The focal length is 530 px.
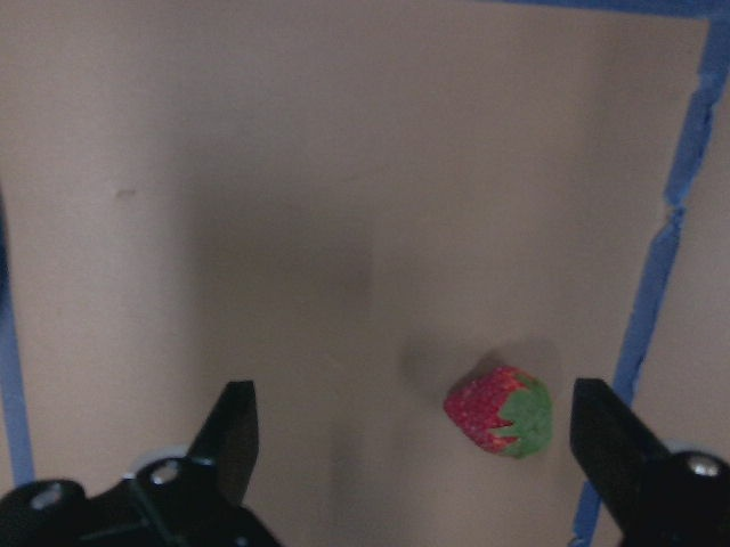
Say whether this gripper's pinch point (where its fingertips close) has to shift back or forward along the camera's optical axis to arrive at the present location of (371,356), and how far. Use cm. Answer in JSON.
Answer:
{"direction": "forward", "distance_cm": 4.2}

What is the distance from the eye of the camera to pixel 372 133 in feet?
0.58

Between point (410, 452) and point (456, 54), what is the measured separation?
150 millimetres

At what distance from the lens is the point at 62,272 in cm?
19.5

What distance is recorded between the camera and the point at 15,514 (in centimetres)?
8.8

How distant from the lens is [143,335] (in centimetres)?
20.2

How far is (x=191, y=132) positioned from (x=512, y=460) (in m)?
0.17

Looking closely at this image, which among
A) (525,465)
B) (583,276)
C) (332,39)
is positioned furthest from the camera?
(525,465)

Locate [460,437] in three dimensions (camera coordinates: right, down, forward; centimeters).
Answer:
(3.4, 6.6, 21.1)

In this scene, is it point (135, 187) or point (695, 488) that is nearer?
point (695, 488)

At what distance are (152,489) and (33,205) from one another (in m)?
0.14

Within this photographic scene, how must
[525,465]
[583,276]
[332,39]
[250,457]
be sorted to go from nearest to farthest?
[250,457], [332,39], [583,276], [525,465]

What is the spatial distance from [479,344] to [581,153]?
76mm

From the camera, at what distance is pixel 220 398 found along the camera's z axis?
13.2cm

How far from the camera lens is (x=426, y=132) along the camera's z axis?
17.5 centimetres

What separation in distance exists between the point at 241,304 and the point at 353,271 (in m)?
0.04

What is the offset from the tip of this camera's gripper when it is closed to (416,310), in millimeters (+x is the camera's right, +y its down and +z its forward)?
(4, -24, 36)

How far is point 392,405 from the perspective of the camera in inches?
8.18

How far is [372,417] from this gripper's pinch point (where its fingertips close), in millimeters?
56

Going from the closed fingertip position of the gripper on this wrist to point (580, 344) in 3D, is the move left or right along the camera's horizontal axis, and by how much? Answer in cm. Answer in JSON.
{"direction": "right", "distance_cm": 6.5}

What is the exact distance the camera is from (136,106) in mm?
176

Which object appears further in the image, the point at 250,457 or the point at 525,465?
the point at 525,465

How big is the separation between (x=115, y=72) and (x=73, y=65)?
0.01 m

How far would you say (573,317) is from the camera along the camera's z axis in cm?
19.4

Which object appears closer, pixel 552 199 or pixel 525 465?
pixel 552 199

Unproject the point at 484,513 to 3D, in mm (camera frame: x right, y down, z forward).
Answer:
(46, 102, 223)

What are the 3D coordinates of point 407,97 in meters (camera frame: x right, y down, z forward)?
(0.011, -0.056, 0.172)
